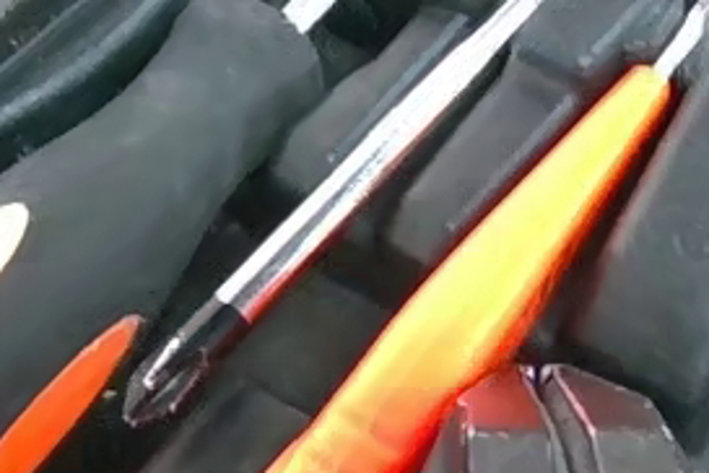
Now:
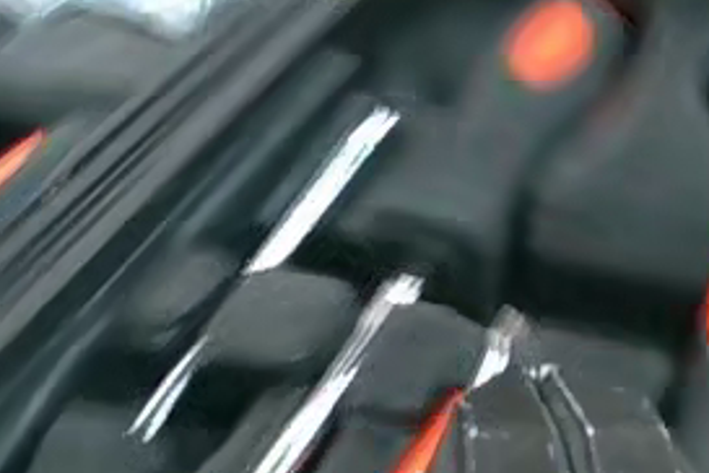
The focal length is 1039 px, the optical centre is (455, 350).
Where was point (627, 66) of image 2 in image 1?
out of view
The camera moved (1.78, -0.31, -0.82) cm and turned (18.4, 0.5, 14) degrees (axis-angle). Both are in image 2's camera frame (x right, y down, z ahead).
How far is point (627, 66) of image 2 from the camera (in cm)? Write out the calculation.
Same point in image 1: out of view, so can't triangulate
Depth ~ 20.0 cm
